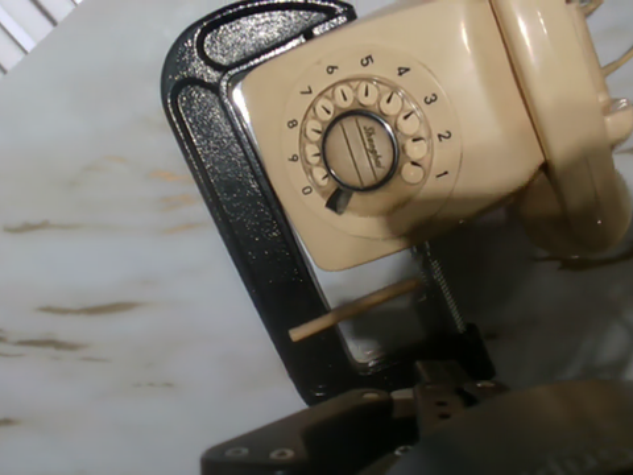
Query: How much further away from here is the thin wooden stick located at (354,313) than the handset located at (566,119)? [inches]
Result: approx. 4.5 inches
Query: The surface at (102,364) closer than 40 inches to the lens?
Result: yes
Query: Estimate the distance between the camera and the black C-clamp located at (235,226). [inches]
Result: approx. 16.1 inches
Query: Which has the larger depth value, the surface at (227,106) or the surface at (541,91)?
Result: the surface at (227,106)
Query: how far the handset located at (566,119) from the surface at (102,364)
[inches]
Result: approx. 13.5 inches
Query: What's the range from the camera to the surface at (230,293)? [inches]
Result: approx. 16.7 inches
